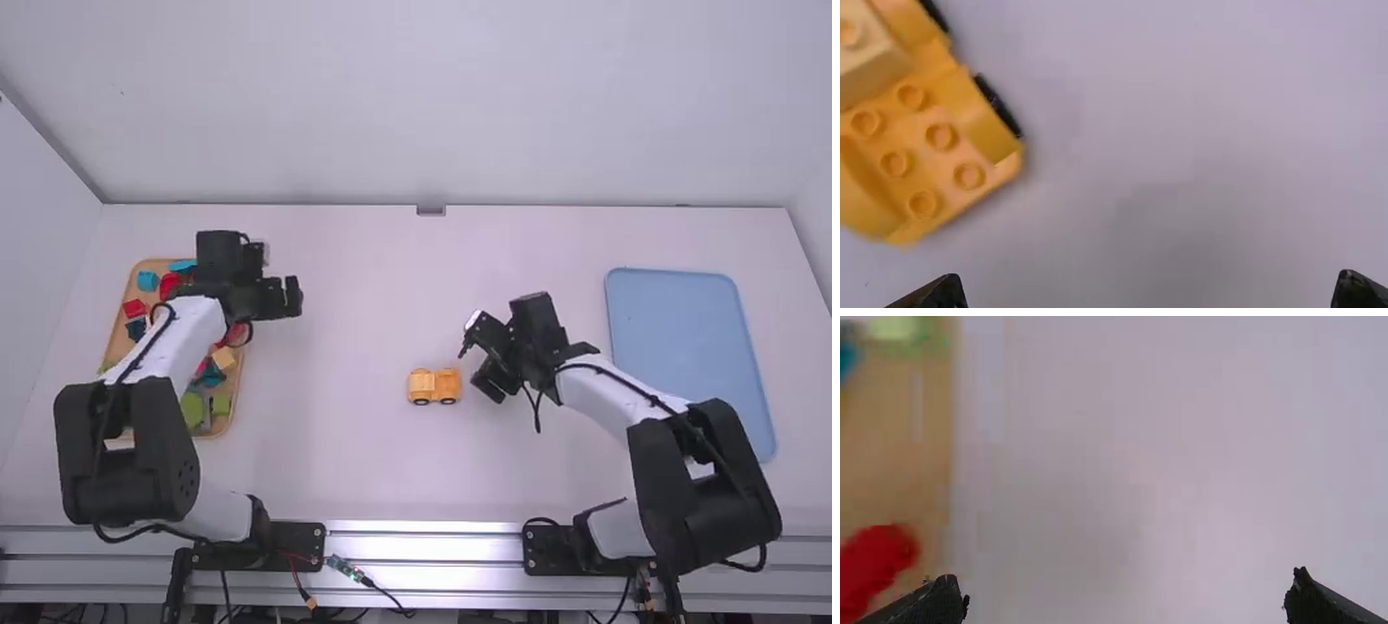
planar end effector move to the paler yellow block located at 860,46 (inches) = 3.3 left / 2.1 up
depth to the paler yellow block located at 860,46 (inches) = 4.2
